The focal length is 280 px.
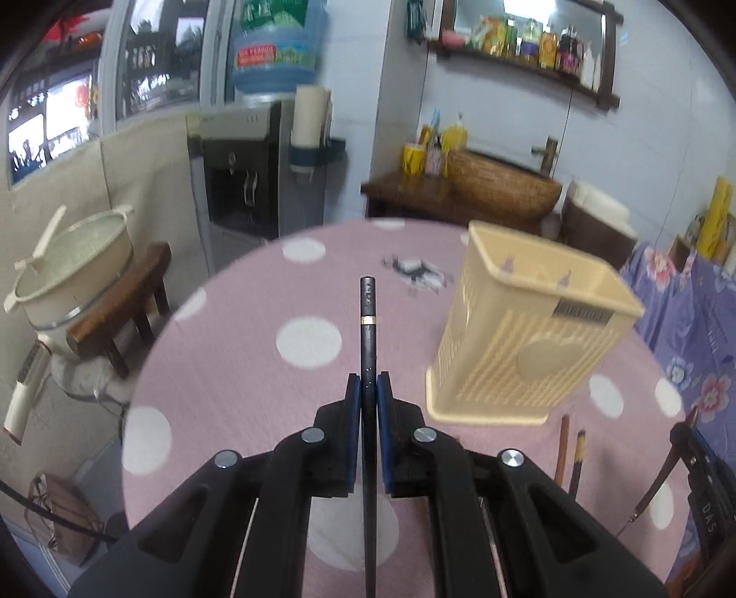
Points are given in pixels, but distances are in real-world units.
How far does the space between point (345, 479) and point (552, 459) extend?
24.8 cm

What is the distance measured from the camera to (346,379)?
0.879 feet

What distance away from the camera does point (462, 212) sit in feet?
2.316

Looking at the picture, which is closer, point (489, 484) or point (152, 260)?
point (489, 484)

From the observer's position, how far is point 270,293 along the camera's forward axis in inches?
13.76

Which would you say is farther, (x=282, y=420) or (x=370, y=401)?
(x=282, y=420)

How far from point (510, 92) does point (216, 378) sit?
4.111 ft

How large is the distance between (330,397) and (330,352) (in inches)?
2.15

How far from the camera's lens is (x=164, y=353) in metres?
0.252

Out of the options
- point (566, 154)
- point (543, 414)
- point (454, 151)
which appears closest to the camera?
point (543, 414)

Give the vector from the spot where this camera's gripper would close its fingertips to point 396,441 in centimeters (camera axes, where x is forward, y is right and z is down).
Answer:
(-5.0, 0.9, 0.6)

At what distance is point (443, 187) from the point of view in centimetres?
85.3

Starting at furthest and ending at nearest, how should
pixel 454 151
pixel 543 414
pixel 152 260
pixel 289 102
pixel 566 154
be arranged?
pixel 566 154, pixel 454 151, pixel 289 102, pixel 152 260, pixel 543 414

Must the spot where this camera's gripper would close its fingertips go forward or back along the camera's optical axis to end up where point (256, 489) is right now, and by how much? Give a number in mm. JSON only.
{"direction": "back", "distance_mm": 65}

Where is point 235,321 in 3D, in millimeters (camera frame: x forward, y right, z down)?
(304, -156, 15)

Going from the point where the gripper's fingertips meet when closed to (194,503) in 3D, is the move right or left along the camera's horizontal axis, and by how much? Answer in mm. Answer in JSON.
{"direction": "left", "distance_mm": 45}

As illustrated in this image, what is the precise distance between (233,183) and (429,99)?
83.8cm

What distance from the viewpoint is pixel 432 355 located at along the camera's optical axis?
0.976ft

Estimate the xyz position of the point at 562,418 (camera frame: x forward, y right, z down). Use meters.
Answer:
(0.237, 0.211, 0.119)

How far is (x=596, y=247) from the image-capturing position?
0.546 meters

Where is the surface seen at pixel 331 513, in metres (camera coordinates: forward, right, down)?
(0.166, -0.027, 0.149)

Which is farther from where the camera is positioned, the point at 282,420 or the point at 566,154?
the point at 566,154

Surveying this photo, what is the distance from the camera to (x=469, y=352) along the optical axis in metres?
0.178

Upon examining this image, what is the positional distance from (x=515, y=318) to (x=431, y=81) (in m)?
1.188

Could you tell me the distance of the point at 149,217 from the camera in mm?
639

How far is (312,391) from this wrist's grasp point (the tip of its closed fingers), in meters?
0.136

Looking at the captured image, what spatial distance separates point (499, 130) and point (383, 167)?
0.514 m
